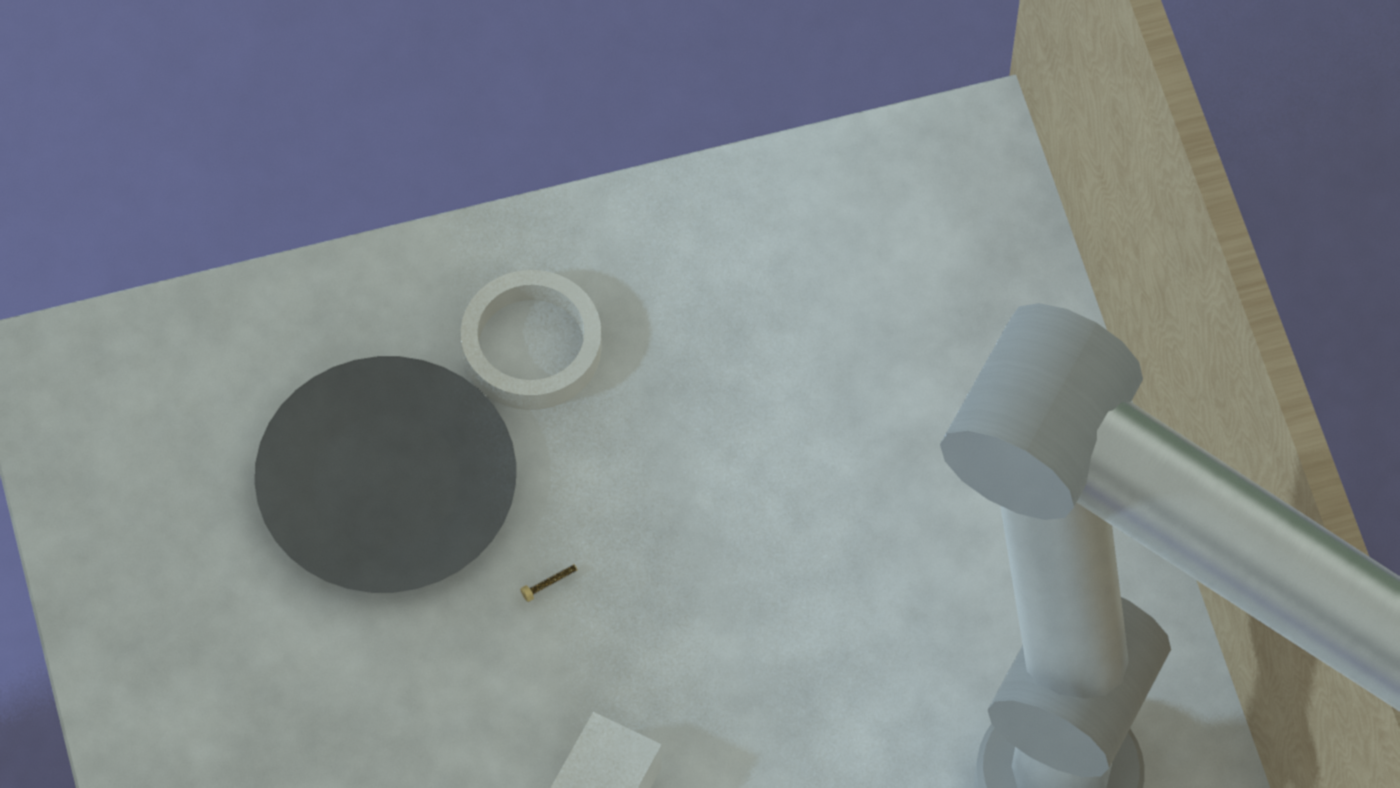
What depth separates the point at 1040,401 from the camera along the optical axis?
9.282 feet

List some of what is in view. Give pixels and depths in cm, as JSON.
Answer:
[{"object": "plate", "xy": [385, 474], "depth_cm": 343.5}]

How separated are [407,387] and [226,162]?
110.5 cm

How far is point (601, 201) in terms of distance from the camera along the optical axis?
11.606ft

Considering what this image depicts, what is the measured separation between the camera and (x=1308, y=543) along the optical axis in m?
2.866

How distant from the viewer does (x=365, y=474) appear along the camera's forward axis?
343.5 cm

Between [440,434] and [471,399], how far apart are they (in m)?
0.033

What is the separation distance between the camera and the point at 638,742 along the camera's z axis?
10.842 feet

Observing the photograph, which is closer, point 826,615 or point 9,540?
point 826,615

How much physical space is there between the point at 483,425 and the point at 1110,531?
61.4 cm

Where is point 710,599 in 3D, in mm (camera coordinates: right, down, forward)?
(7, 143, 3400)

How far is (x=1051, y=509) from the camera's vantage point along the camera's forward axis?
2864 mm

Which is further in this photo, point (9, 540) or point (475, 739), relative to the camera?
point (9, 540)

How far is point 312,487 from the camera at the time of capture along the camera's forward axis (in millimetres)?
3430

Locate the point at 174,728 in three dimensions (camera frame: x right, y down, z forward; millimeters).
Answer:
(-361, 230, 3353)

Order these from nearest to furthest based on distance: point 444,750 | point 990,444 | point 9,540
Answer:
point 990,444
point 444,750
point 9,540

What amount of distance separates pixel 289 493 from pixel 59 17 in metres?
1.277

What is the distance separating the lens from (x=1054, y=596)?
300.4 centimetres
